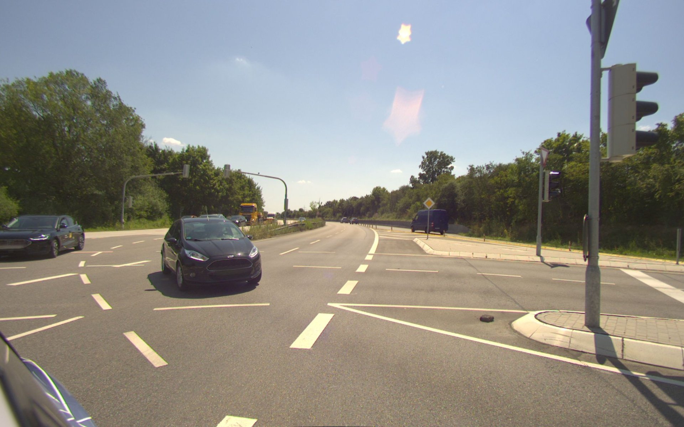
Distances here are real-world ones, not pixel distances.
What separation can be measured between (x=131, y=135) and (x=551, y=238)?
4386 cm

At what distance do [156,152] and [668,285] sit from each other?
212 feet

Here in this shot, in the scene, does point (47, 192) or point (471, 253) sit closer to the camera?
point (471, 253)

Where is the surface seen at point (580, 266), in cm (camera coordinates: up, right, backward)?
(-183, 842, -1230)

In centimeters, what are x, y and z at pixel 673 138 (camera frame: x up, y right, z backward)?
(506, 2377, -2510)

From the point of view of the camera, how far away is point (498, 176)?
4017 cm

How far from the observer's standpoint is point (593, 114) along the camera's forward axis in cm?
450

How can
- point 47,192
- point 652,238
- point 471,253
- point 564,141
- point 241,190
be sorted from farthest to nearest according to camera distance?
point 241,190, point 47,192, point 564,141, point 652,238, point 471,253

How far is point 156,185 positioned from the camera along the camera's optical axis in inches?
2218

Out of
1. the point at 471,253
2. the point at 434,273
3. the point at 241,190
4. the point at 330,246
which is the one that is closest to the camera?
the point at 434,273

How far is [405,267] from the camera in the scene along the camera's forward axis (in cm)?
1117

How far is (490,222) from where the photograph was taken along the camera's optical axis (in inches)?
1531

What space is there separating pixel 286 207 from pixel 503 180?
23.0 meters

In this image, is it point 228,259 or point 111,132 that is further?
point 111,132

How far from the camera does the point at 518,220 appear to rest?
115 ft

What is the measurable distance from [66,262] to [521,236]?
34405 millimetres

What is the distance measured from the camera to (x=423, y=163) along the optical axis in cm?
6930

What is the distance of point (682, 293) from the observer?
7.93m

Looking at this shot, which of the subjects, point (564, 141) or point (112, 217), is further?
point (112, 217)

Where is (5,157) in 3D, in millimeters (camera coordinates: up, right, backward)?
(4521, -28047, -30125)

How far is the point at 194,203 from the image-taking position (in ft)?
189

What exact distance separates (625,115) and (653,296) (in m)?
5.36

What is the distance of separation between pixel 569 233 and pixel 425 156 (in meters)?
41.9
